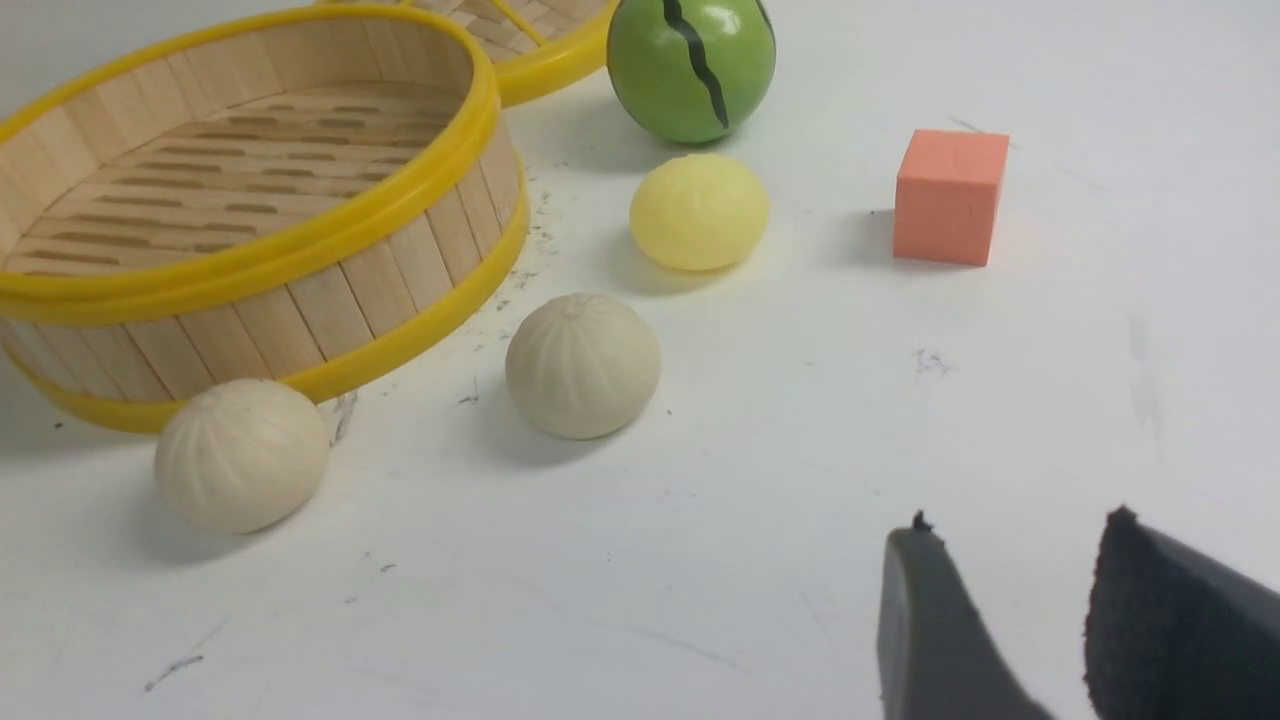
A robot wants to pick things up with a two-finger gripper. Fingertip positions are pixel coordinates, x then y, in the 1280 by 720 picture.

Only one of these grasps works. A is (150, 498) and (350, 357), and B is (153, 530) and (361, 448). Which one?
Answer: B

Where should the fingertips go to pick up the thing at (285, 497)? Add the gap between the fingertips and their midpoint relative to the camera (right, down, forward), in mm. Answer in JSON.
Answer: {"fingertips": [[144, 559], [368, 411]], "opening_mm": 79, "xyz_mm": [-127, 34, 293]}

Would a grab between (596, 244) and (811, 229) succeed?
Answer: Yes

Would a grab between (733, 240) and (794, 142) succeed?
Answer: No

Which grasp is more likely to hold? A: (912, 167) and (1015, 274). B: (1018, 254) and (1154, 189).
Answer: A

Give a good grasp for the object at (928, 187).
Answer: [[872, 211], [1028, 226]]

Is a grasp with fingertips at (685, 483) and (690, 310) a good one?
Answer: No

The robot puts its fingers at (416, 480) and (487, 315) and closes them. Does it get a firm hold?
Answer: No

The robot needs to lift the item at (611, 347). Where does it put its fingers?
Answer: [[467, 422], [714, 376]]

